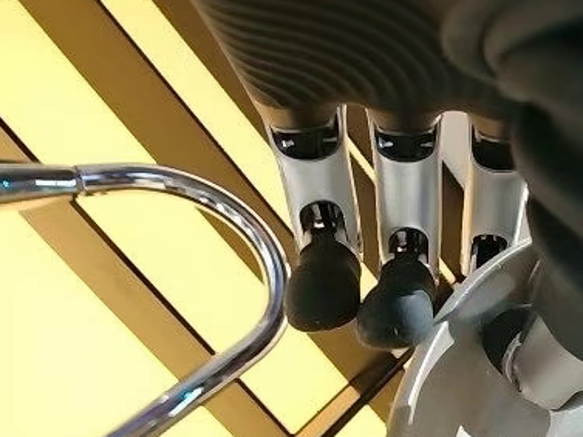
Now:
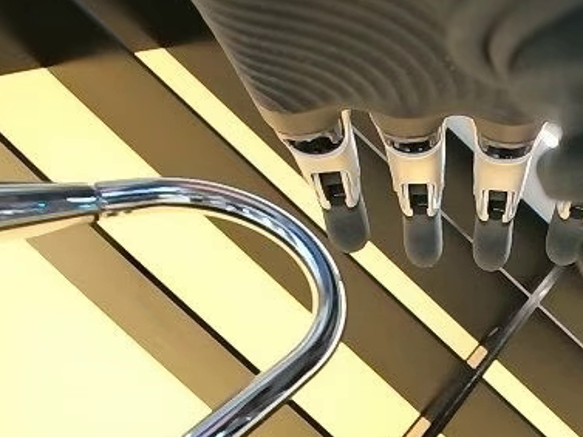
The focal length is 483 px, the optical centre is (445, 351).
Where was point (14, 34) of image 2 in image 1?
out of view
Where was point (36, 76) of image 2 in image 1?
[0, 0]
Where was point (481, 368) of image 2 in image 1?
[403, 359]
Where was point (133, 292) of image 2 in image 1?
[99, 259]
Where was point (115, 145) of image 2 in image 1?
[75, 82]
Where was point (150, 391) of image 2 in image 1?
[104, 341]
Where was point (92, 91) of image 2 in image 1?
[56, 24]
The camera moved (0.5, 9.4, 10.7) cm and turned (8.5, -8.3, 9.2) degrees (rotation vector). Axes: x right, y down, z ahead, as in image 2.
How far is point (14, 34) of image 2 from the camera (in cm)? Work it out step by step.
Match in image 1: out of view, so can't triangulate
Depth ~ 58.8 cm
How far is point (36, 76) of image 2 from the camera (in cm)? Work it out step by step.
Match in image 1: (0, 0)
Lens distortion: too large to triangulate
Depth ~ 62.8 cm
